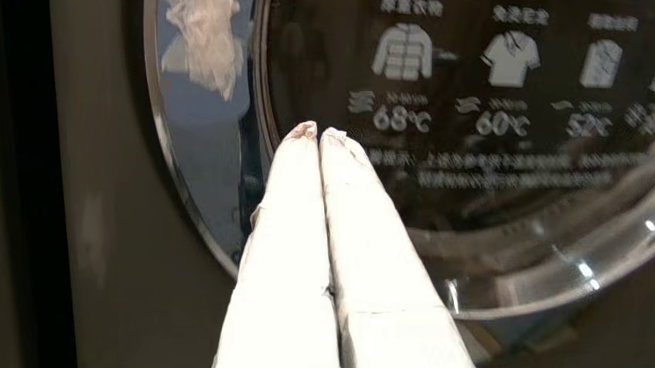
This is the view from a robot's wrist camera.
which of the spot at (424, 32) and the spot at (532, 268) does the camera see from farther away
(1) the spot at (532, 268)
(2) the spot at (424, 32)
(1)
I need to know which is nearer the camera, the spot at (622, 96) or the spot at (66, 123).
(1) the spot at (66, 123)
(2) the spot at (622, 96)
(1)
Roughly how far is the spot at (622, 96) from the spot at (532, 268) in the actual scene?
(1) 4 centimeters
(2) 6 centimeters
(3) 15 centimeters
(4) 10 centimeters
(3)
